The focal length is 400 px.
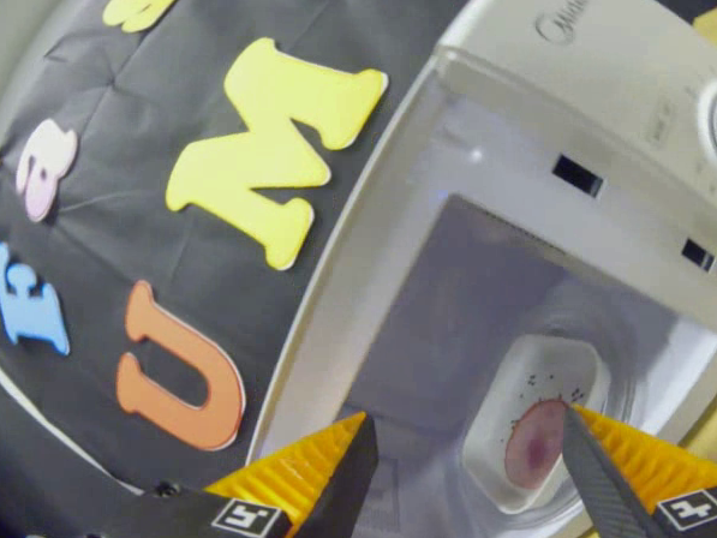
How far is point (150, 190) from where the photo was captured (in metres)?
0.616

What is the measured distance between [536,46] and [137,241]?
69.7 centimetres

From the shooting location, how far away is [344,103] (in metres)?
0.529

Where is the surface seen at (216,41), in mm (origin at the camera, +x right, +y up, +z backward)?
(-296, 460, -557)

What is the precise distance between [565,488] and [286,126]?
606mm

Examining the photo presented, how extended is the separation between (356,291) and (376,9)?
0.590 m

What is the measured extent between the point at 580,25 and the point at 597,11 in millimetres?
13

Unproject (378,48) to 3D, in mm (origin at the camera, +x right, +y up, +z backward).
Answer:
(9, 380, -500)

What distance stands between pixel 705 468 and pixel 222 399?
2.172ft

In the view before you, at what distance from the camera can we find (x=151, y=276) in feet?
1.992

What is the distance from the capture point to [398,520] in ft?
0.764

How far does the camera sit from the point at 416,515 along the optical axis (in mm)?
242

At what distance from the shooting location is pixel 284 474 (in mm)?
100

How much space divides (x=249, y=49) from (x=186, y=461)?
0.877 meters

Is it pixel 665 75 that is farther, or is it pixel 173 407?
pixel 173 407

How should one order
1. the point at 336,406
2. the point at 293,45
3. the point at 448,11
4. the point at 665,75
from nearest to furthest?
the point at 665,75
the point at 336,406
the point at 448,11
the point at 293,45

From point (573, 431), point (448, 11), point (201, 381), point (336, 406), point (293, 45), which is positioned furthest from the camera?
point (201, 381)

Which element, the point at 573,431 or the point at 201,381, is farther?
the point at 201,381

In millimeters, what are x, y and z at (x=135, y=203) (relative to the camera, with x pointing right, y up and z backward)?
(-428, 131, -620)

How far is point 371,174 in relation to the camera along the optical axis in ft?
0.434

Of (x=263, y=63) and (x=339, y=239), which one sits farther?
(x=263, y=63)

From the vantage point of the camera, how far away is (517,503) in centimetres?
21.6

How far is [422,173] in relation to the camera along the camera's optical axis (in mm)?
132
